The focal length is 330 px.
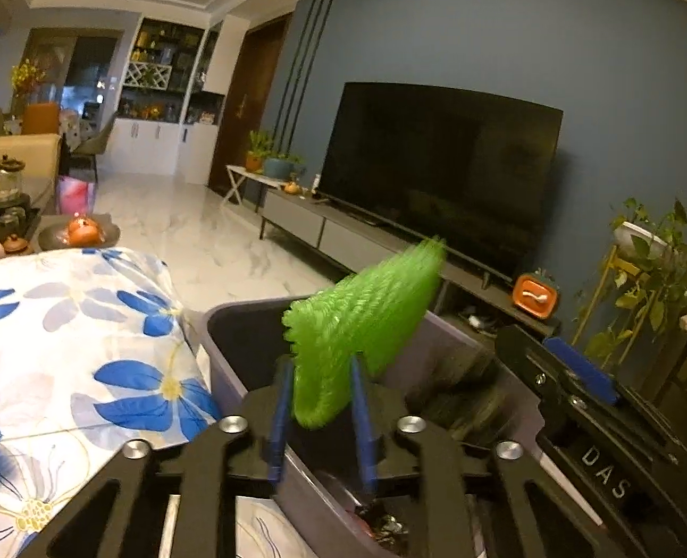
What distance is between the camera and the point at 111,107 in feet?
9.94

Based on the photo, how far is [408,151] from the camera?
5.372 ft

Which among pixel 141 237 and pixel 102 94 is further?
pixel 102 94

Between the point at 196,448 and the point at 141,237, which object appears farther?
the point at 141,237

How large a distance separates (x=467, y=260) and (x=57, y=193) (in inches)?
91.54

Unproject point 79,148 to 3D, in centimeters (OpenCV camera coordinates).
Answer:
(-248.0, -128.1, 212.8)

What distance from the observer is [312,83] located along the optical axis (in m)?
2.36

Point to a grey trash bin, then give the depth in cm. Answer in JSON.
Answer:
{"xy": [242, 362], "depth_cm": 24.1}

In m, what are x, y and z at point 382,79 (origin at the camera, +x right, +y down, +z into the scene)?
(0.274, -1.328, 1.865)

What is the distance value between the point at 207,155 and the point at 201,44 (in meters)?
1.75

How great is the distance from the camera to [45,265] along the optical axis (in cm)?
21.2

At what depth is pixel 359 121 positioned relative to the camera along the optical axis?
1.85 m

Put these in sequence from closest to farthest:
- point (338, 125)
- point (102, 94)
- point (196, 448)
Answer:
point (196, 448) < point (338, 125) < point (102, 94)

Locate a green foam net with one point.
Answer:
(365, 319)

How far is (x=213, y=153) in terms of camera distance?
149.42 inches

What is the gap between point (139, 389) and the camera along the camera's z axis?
6.06 inches

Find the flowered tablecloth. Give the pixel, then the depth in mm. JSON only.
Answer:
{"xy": [61, 330], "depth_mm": 155}

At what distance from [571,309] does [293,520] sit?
1520 mm

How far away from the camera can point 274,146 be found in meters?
2.77

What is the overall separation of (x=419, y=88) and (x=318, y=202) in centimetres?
98.8
